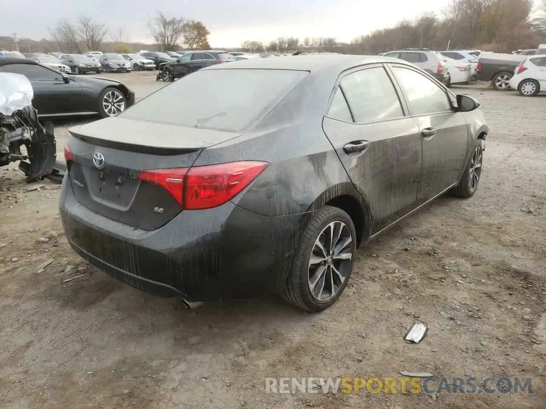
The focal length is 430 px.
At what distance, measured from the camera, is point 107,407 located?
2104mm

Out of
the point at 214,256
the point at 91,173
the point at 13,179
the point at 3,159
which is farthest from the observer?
the point at 13,179

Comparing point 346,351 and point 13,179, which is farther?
point 13,179

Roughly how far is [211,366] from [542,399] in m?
1.71

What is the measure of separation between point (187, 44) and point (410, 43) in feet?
130

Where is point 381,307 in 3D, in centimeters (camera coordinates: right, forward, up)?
(73, 289, -70)

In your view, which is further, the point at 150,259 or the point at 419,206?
the point at 419,206

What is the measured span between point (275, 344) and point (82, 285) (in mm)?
1579

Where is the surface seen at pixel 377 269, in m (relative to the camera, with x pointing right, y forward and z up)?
(0.83, 3.41, -0.51)

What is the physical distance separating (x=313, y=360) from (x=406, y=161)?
172 cm

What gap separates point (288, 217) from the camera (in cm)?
234

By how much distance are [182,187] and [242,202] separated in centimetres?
30

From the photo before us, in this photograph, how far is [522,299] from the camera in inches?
117

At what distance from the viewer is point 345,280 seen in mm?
2949

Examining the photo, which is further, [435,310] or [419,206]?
[419,206]

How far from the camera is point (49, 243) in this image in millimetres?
3873

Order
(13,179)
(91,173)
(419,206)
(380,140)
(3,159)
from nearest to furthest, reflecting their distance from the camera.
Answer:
1. (91,173)
2. (380,140)
3. (419,206)
4. (3,159)
5. (13,179)

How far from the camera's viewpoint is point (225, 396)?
216 centimetres

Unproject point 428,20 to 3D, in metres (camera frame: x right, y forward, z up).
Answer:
(20.69, 56.91, 24.48)

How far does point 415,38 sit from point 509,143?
54.2m

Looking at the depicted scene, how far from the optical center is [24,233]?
4098 mm

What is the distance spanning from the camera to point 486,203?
15.8 feet

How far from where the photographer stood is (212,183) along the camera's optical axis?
2100mm
